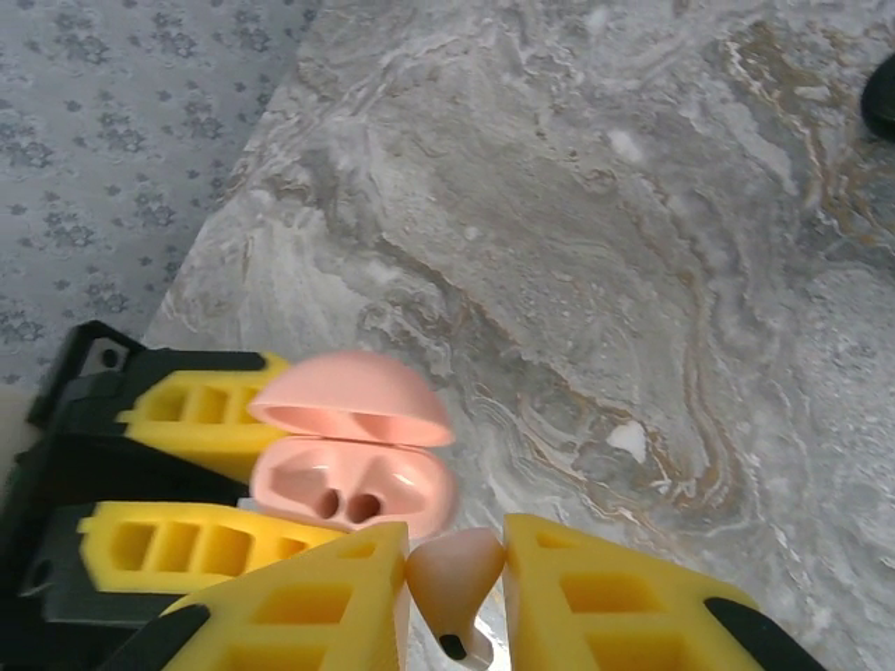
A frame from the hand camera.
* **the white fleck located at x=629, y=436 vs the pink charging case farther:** white fleck
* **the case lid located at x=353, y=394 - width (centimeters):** 2.0
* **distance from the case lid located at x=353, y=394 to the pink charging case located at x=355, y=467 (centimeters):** 1.8
